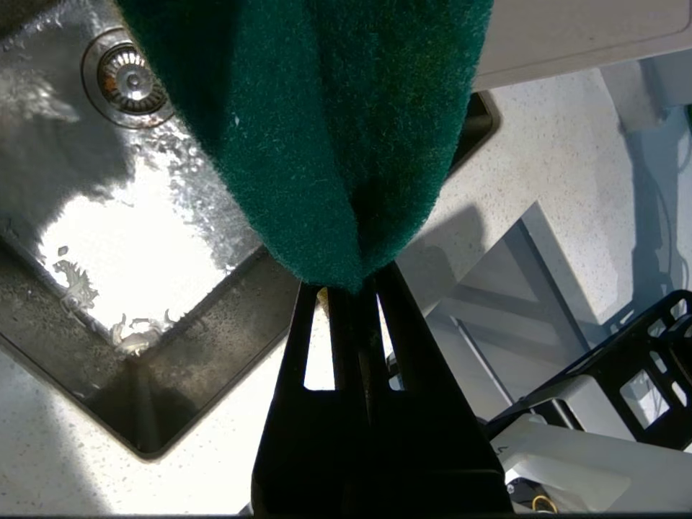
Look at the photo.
The z-distance from the camera to the spot at (x=107, y=86) is 549 mm.
Measured from the camera, the spot at (x=40, y=102) is 517 mm away.
The spot at (x=56, y=386) sits 356 mm from the camera.
Of the spot at (x=507, y=385) and the spot at (x=79, y=267), the one in front from the camera's view is the spot at (x=79, y=267).
The scene depth at the spot at (x=142, y=291) is 582 mm.
The distance from the camera to the spot at (x=528, y=227) is 632 mm.
